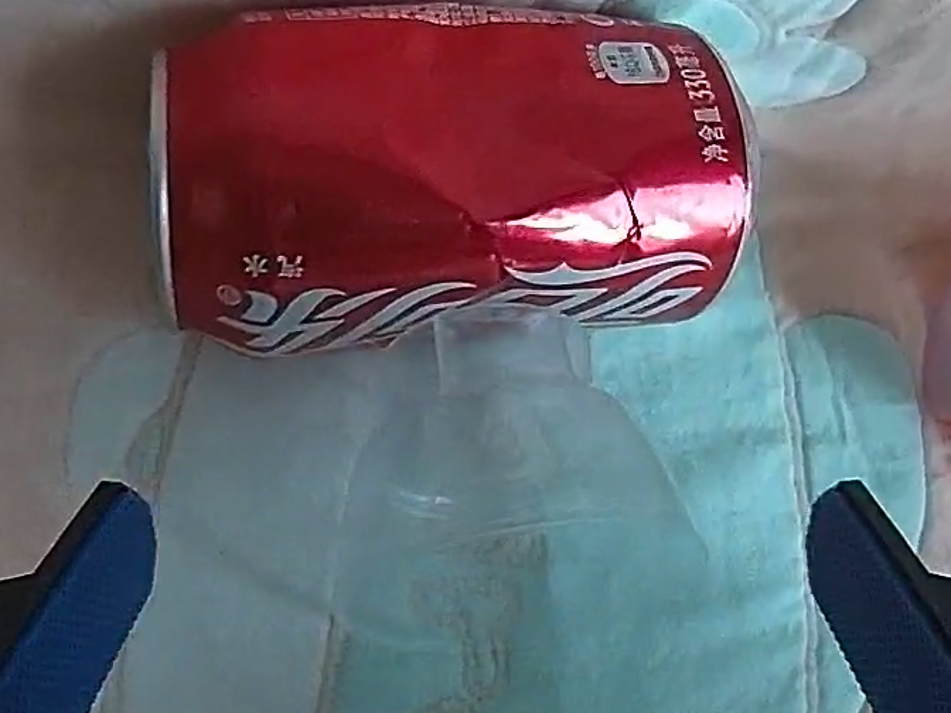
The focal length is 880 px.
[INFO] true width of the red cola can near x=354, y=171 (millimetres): 54
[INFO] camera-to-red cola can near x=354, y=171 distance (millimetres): 137
